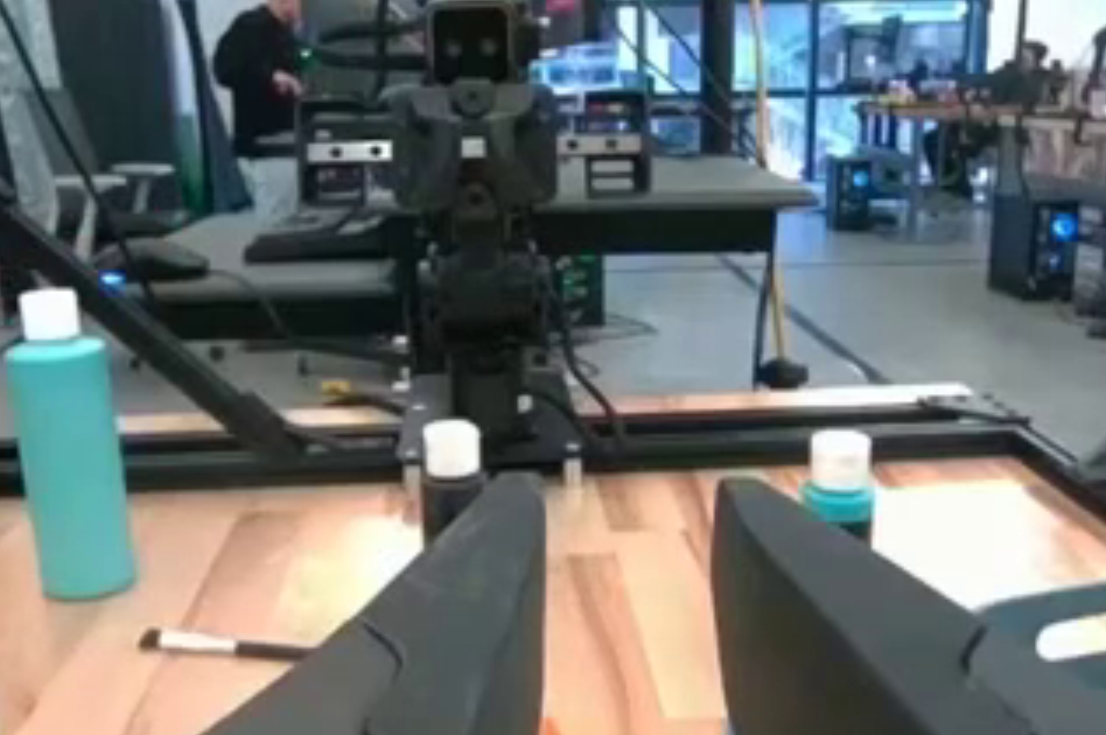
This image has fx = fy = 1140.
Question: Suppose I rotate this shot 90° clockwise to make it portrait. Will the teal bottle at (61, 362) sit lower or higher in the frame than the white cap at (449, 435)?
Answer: Higher

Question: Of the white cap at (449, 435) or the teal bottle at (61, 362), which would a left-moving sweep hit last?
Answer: The teal bottle

